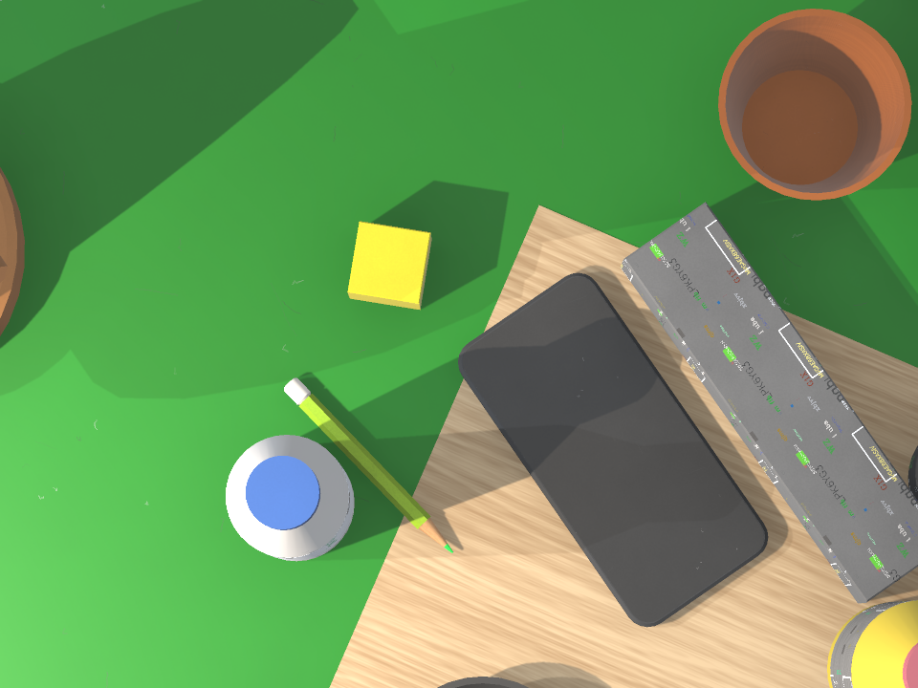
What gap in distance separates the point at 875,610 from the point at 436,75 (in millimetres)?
306

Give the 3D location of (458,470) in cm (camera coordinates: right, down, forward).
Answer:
(0.0, 5.6, 163.2)

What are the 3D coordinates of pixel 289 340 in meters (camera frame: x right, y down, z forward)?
(-0.075, -0.001, 1.637)

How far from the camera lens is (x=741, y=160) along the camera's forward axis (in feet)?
5.14

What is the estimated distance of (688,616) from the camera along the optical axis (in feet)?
5.34

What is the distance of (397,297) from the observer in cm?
160.7

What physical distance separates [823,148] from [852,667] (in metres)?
0.25

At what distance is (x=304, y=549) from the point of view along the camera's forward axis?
1.54 meters

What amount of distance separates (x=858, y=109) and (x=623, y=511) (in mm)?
205

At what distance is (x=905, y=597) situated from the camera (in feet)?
5.34

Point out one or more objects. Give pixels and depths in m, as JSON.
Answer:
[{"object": "phone", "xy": [613, 449], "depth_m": 1.624}, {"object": "box", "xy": [779, 401], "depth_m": 1.597}]

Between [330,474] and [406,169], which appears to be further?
[406,169]

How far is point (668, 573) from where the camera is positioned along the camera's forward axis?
1620 millimetres

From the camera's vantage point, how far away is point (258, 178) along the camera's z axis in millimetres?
1643

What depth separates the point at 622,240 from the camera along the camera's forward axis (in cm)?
164.0

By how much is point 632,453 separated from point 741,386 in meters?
0.06
